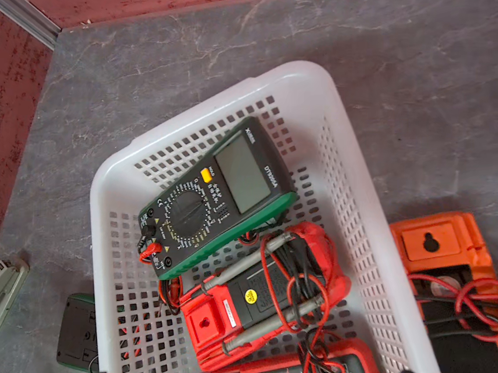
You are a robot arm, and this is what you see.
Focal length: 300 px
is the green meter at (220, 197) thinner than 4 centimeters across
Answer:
Nope
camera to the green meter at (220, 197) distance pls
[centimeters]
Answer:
28 centimeters
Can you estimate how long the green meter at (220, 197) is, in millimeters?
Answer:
169 millimeters
